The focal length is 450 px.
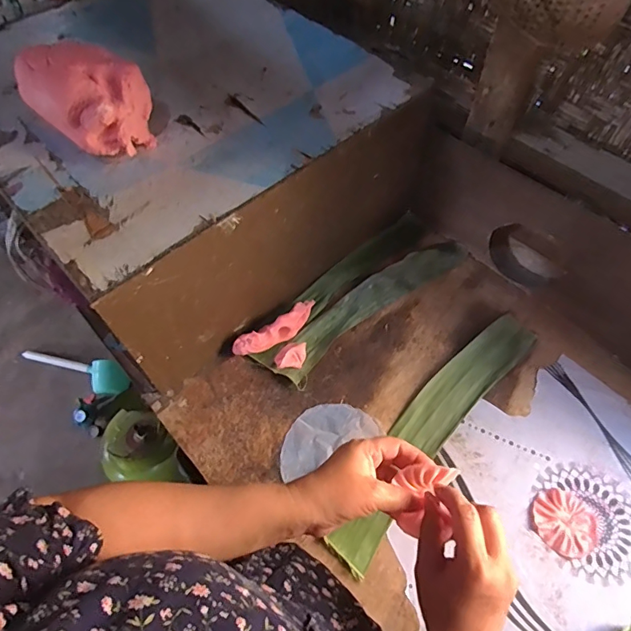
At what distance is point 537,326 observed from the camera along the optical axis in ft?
2.247

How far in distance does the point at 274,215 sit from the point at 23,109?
0.360 metres

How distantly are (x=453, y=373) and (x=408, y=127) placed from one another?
35.5cm

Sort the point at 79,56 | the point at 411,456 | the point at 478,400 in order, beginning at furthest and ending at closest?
the point at 478,400 > the point at 79,56 > the point at 411,456

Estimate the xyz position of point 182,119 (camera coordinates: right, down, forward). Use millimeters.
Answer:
(-176, -259, 593)

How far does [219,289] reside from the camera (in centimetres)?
56.5

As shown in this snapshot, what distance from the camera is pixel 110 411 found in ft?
4.499

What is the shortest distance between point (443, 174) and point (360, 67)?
0.213 metres

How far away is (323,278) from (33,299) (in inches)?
54.91

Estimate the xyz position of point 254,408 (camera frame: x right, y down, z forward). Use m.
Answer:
(-0.085, 0.129, 0.627)

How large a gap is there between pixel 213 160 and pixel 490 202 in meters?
0.450

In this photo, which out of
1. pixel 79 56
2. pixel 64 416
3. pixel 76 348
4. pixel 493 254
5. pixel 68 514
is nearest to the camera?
pixel 68 514

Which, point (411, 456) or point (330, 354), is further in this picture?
point (330, 354)

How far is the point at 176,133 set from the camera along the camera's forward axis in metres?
0.580

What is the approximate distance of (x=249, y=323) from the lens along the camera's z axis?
67.4cm

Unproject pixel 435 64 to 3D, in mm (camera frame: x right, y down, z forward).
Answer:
(216, -451, 807)

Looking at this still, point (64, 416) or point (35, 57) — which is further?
point (64, 416)

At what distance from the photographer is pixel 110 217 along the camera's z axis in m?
0.492

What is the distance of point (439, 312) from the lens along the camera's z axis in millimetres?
708

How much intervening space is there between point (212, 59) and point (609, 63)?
1.862 ft

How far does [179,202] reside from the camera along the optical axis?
507 mm

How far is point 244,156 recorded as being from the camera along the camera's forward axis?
550 mm

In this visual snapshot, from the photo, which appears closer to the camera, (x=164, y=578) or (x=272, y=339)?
(x=164, y=578)
